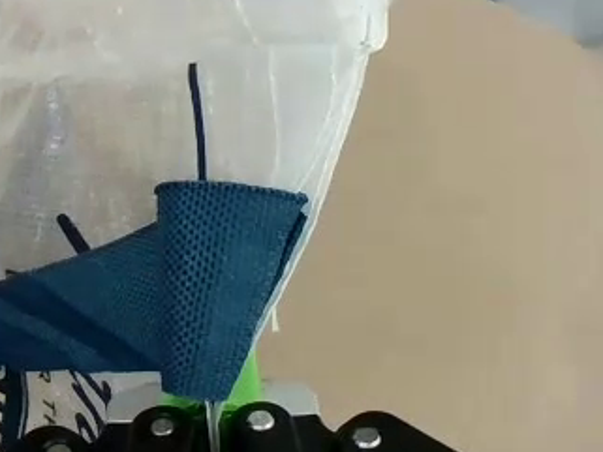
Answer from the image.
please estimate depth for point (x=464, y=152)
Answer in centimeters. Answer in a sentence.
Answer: The distance from the camera to point (x=464, y=152) is 68.6 centimeters.
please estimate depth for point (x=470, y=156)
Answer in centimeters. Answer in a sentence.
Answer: The distance from the camera to point (x=470, y=156) is 69.4 centimeters.
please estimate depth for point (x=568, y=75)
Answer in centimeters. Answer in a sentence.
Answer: The distance from the camera to point (x=568, y=75) is 82.8 centimeters.
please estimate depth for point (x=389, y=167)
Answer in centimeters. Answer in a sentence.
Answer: The distance from the camera to point (x=389, y=167) is 61.8 centimeters.
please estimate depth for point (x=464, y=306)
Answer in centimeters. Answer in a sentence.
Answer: The distance from the camera to point (x=464, y=306) is 68.9 centimeters.
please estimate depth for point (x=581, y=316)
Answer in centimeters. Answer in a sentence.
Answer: The distance from the camera to point (x=581, y=316) is 84.2 centimeters.
